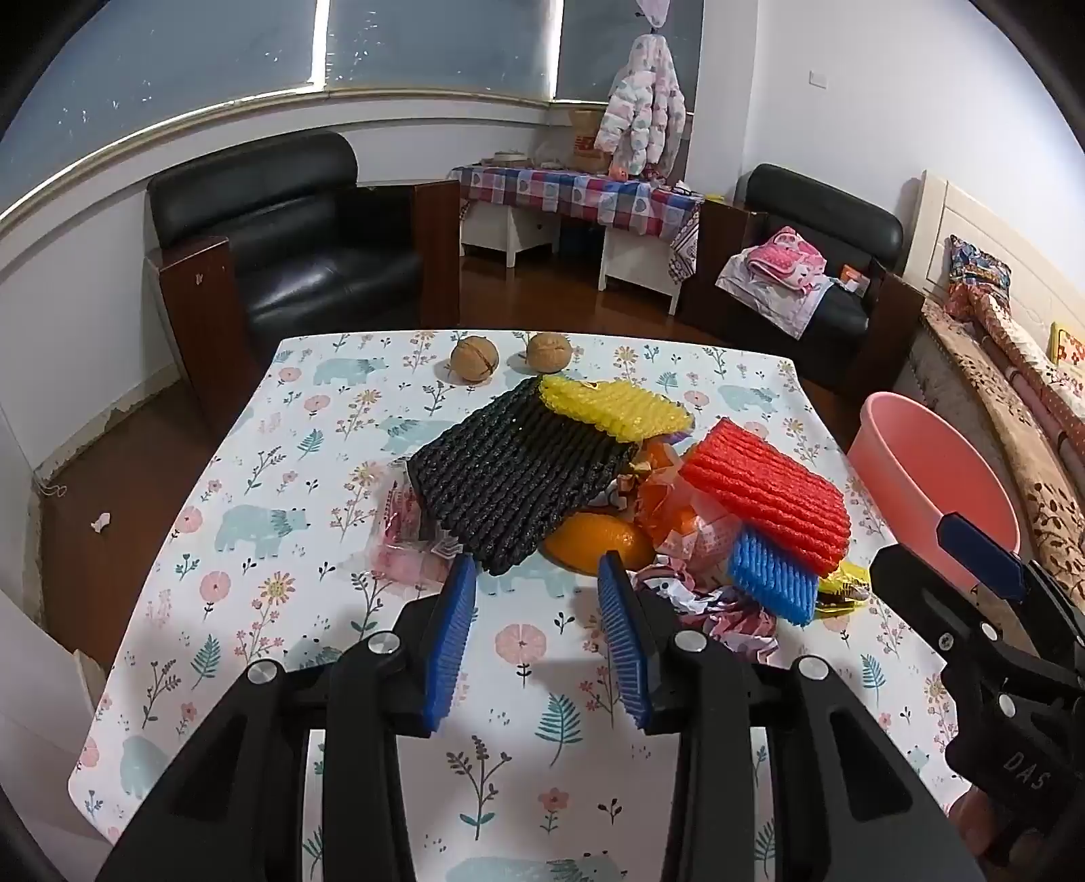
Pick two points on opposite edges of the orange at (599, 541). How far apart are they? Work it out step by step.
Real size ≈ 3.0 cm
Opposite edges: (596, 574), (602, 514)
Size in pixels = √((602 − 596)² + (574 − 514)²) = 60 px
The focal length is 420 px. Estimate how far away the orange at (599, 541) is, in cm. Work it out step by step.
Distance = focal length × real size ÷ size in pixels = 420 × 3.0 ÷ 60 = 21.0 cm
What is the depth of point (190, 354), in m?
0.667
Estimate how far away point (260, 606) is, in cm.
17.2
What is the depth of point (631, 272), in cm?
167.5
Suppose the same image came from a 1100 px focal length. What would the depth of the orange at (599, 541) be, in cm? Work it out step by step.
Distance = focal length × real size ÷ size in pixels = 1100 × 3.0 ÷ 60 = 55.0 cm
